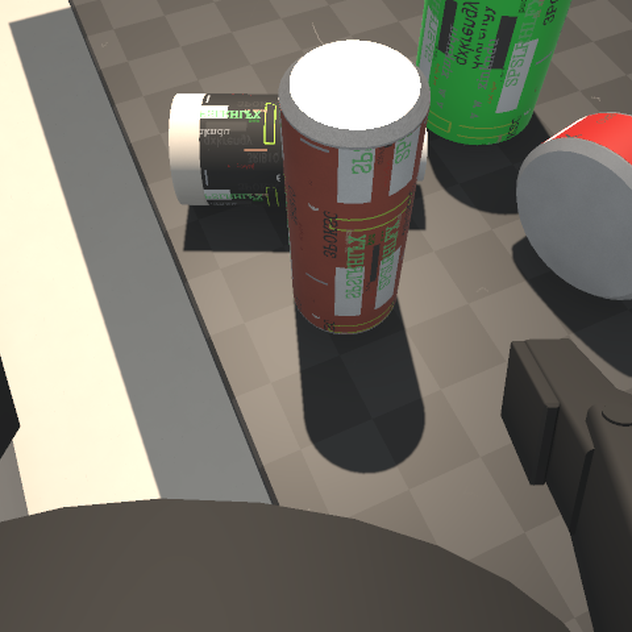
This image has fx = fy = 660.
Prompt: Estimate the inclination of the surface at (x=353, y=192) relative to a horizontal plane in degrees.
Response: ~90°

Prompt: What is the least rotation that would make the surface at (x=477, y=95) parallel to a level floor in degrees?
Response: ~90°

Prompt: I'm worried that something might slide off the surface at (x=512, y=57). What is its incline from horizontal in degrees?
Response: ~90°

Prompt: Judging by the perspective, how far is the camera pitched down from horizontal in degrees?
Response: ~59°

